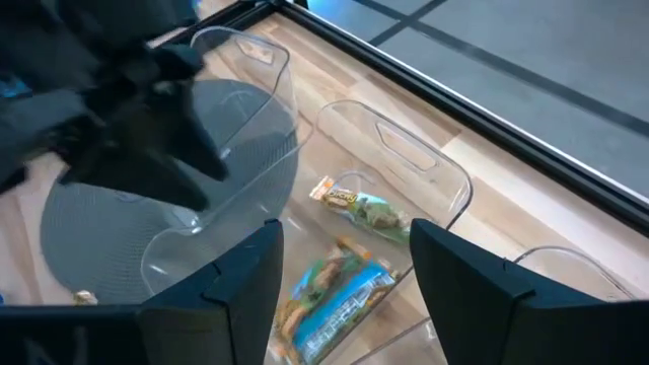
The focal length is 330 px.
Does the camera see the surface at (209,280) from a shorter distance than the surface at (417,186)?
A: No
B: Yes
B
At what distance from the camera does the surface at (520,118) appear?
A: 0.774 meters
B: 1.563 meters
B
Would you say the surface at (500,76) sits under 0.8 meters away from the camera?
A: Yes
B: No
B
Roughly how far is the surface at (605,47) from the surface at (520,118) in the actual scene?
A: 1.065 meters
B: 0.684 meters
B
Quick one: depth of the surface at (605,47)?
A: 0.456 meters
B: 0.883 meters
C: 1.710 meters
C
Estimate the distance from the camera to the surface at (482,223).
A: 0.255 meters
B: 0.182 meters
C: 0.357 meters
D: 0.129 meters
C
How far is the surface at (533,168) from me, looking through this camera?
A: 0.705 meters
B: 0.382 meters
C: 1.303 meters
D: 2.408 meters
B
